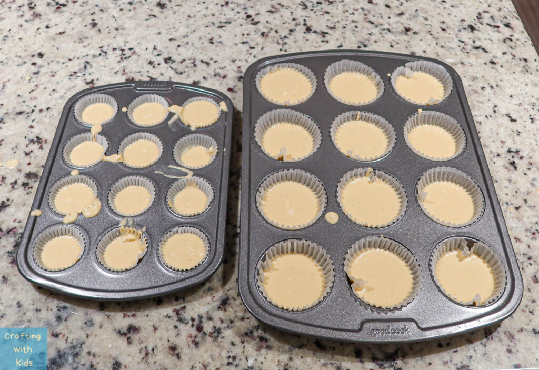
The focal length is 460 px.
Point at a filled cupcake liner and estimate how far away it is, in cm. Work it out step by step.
Pixel: (297, 250)
Opposite edges: (257, 265), (332, 267)
Apparent size = √((332 - 257)² + (267 - 265)²) = 75 px
Physical size ≈ 6.7 cm
Depth = focal length · physical size / apparent size = 460 · 6.7 / 75 = 41.1 cm
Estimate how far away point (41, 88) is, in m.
0.537
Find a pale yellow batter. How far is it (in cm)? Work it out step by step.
Pixel: (380, 278)
Opposite edges: (352, 261), (409, 294)
Apparent size = √((409 - 352)² + (294 - 261)²) = 66 px
Physical size ≈ 5.8 cm
Depth = focal length · physical size / apparent size = 460 · 5.8 / 66 = 40.4 cm
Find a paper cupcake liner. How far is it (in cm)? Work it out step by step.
Pixel: (392, 249)
Opposite edges: (360, 239), (413, 298)
Apparent size = √((413 - 360)² + (298 - 239)²) = 79 px
Physical size ≈ 7.2 cm
Depth = focal length · physical size / apparent size = 460 · 7.2 / 79 = 41.9 cm
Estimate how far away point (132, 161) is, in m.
0.458
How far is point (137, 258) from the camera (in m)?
0.401
